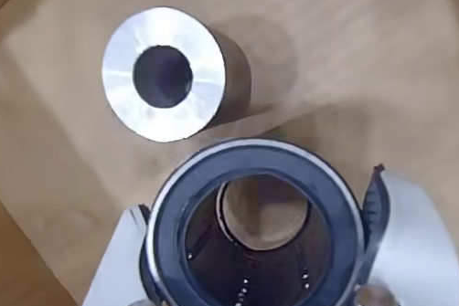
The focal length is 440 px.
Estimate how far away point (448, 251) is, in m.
0.094
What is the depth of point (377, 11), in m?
0.158
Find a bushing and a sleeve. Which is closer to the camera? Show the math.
Bushing: pixel (173, 74), depth ≈ 13.9 cm
Sleeve: pixel (250, 291), depth ≈ 11.5 cm
Depths: 11.5 < 13.9
Answer: sleeve
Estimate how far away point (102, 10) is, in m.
0.173
